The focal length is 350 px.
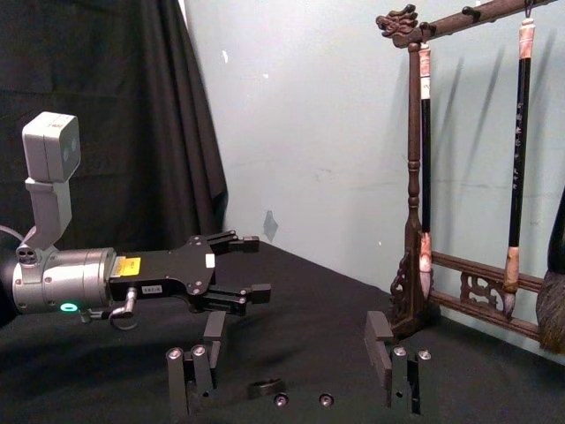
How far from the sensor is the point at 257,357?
0.397 metres

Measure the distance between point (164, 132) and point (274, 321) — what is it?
0.664 metres

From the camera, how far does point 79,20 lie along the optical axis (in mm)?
806

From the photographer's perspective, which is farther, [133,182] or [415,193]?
[133,182]

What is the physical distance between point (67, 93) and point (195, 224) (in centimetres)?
44.7

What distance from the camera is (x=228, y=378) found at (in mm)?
368

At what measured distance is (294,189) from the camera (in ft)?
2.329

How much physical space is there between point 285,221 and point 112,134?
0.501m

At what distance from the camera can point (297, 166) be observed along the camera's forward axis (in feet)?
2.256

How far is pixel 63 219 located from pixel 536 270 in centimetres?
44.3

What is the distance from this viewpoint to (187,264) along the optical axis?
1.105ft

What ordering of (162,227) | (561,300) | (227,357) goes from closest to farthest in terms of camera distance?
(561,300) < (227,357) < (162,227)

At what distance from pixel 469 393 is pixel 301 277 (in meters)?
0.328

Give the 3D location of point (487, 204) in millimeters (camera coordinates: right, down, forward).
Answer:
(229, -9, 380)

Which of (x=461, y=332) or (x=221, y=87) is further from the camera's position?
(x=221, y=87)

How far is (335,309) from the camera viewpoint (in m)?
0.489

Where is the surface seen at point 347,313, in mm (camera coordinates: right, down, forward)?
(92, 139, 478)

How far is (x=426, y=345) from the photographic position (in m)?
0.391

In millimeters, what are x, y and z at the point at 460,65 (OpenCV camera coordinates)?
(199, -162, 380)

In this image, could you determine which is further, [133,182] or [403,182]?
[133,182]

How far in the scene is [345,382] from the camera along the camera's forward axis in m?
0.347

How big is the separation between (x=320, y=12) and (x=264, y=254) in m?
0.469

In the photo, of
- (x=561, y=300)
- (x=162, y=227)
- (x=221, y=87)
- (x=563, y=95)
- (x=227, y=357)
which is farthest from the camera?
(x=162, y=227)
